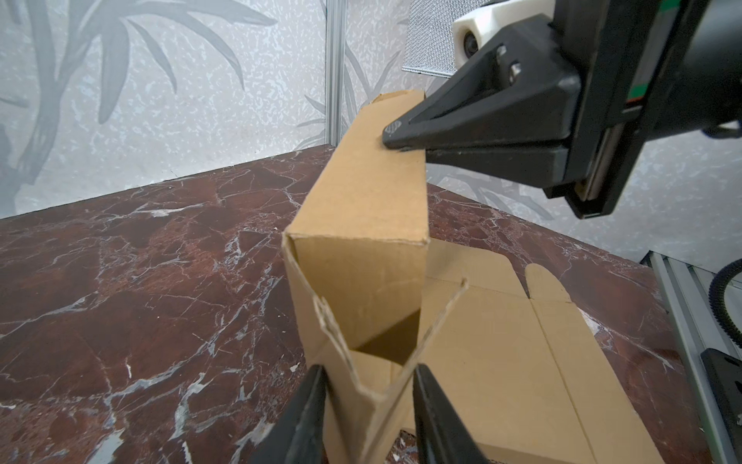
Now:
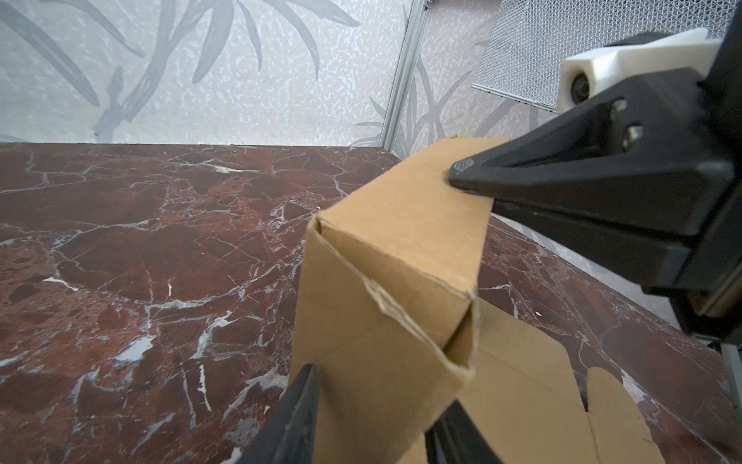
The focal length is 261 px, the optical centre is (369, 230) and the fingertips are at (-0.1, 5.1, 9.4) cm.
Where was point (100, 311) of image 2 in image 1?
[50, 422]
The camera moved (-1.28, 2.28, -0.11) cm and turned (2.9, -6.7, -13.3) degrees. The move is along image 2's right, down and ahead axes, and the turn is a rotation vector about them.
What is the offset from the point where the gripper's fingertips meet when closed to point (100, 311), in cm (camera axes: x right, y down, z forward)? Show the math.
Match in image 1: (50, 422)
Lens distortion: small, but non-square pixels can throw off triangulation
Depth: about 19.3 cm
Right of the camera: about -20.0 cm
Down from the camera: about 5.6 cm
Offset = (right, down, depth) - fingertips = (-20.0, 5.6, 19.3) - (-0.1, 5.1, 9.4) = (-19.9, 0.5, 9.9) cm
Between the fingers? no
